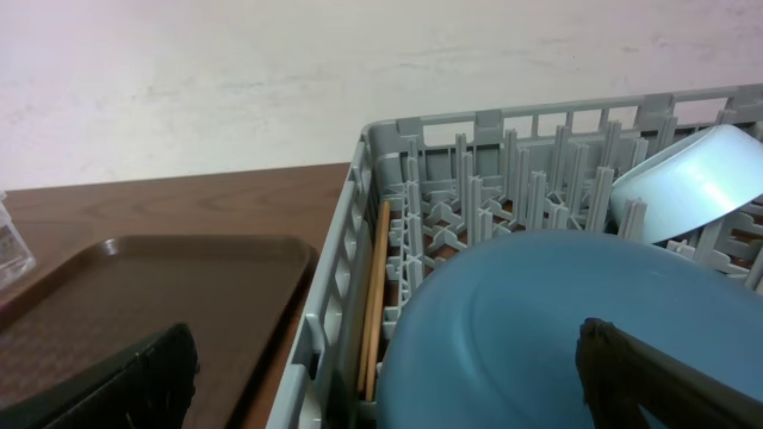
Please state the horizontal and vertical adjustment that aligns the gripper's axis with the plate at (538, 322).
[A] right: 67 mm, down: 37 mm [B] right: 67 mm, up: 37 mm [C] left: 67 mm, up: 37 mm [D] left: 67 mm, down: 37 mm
A
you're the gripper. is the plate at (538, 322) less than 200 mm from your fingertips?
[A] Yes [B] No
A
